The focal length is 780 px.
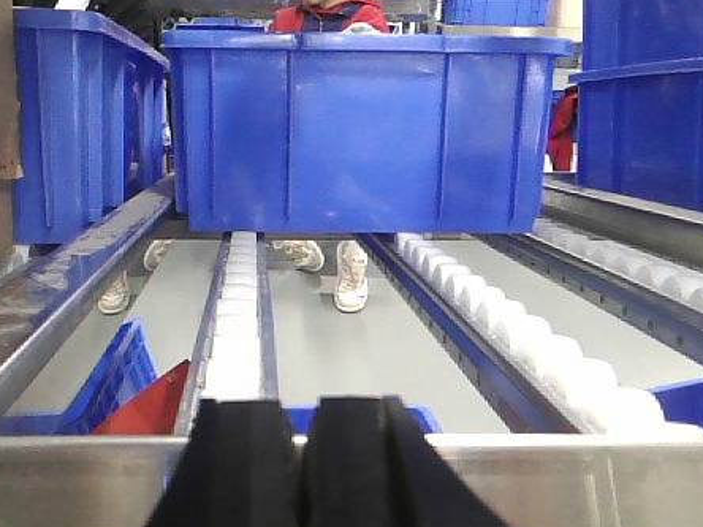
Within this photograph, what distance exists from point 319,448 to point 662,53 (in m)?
0.890

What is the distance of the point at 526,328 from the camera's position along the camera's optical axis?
41.0 cm

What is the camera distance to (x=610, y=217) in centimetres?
76.3

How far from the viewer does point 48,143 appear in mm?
564

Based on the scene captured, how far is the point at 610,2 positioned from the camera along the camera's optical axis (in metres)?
0.959

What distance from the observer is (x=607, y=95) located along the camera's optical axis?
0.991 m

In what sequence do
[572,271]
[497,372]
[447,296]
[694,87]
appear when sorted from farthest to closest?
[694,87], [572,271], [447,296], [497,372]

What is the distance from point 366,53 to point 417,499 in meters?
0.628

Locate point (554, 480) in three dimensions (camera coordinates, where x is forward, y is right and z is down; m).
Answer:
(0.209, 0.052, 0.056)

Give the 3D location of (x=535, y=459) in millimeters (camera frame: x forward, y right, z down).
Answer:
(209, 47, 51)

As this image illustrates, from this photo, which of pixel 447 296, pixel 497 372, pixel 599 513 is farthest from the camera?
pixel 447 296

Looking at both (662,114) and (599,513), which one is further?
(662,114)

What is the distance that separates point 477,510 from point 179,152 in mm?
636

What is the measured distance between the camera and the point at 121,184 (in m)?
0.681

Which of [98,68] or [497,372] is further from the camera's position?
[98,68]

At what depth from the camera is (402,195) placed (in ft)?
2.347

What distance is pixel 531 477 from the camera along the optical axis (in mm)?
209

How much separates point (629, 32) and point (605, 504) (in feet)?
2.845

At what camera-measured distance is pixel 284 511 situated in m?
0.087

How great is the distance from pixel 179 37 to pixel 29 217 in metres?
0.198

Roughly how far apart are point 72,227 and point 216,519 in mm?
547

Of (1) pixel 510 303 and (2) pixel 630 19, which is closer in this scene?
(1) pixel 510 303

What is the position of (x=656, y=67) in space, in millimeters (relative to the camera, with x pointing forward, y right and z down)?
(884, 331, -215)
